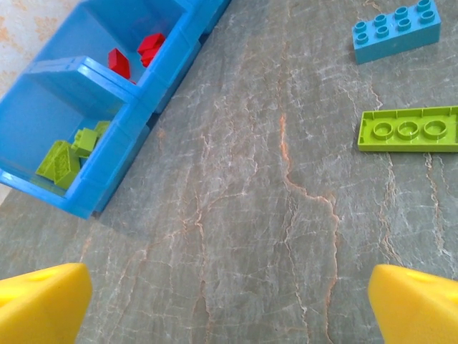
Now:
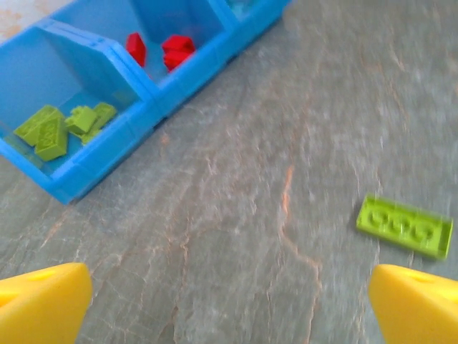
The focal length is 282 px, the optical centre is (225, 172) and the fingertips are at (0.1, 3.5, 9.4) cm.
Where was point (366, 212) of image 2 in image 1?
[367, 130]
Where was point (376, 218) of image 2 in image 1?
[379, 133]
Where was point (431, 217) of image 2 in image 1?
[440, 111]
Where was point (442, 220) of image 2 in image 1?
[452, 111]
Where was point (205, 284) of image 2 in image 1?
[225, 252]
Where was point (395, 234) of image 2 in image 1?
[404, 141]
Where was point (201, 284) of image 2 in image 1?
[221, 253]
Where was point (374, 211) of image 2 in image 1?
[375, 126]
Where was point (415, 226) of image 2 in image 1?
[423, 126]
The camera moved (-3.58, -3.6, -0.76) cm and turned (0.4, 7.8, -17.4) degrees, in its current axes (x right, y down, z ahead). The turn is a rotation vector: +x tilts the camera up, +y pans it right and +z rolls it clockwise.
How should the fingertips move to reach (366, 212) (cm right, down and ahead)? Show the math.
In image 1: (367, 130)
Lens distortion: small
Without the rotation = (367, 130) rotated by (-0.4, -7.8, 17.4) degrees = (327, 171)
Disparity in y = 171 - 212 = -41 px
Pixels from centre = 171 - 172 = -1 px
Depth = (focal length * move down - pixels from centre * move ahead) / disparity = (282 * (-3.6) - (-1) * (-0.76)) / (-41) = (-1015.2 - 0.76) / (-41) = -1015.96 / (-41) = 24.8 cm
Right of the camera ≈ 12.5 cm
Down from the camera ≈ 3.6 cm
Offset = (right, down, depth) - fingertips = (12.5, 3.6, 24.8) - (0.1, 3.5, 9.4) = (12.4, 0.1, 15.4) cm
If I closed now, would that point be between the fingertips? no
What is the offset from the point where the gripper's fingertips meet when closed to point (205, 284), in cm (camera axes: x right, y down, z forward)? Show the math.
In image 1: (225, 252)
Lens distortion: small
Without the rotation = (225, 252) rotated by (-0.4, -7.8, 17.4) degrees = (162, 246)
Disparity in x = 162 - 205 = -43 px
Pixels from centre = 162 - 225 = -63 px
Depth = (focal length * move right - pixels from centre * move ahead) / disparity = (282 * (-3.58) - (-63) * (-0.76)) / (-43) = (-1009.56 - 47.88) / (-43) = -1057.44 / (-43) = 24.6 cm
Right of the camera = (x - centre x) * depth / focal length = (205 - 225) * 24.6 / 282 = -1.7 cm
Down from the camera = (y - centre y) * depth / focal length = (284 - 172) * 24.6 / 282 = 9.8 cm
Offset = (right, down, depth) - fingertips = (-1.7, 9.8, 24.6) - (0.1, 3.5, 9.4) = (-1.8, 6.3, 15.2) cm
If I closed now, would that point be between the fingertips? no
